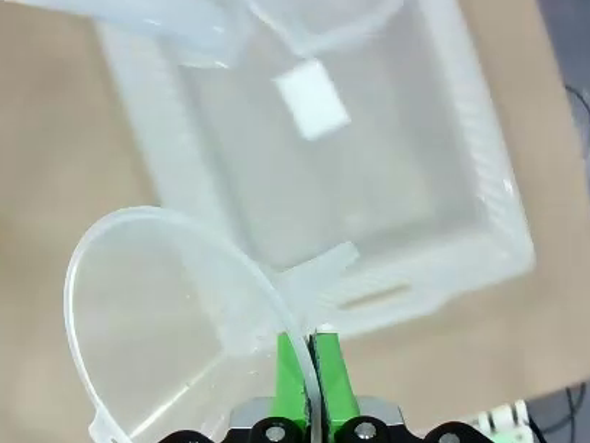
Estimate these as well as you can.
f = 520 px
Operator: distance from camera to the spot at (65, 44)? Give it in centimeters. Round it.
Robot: 40 cm
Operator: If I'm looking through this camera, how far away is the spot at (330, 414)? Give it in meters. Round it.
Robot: 0.11 m
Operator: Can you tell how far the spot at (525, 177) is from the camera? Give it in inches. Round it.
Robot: 14 in
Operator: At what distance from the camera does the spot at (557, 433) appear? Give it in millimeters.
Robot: 1305 mm
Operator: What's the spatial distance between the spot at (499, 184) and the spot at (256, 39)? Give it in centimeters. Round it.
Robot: 20 cm
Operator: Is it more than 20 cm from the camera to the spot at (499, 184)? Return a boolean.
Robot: true
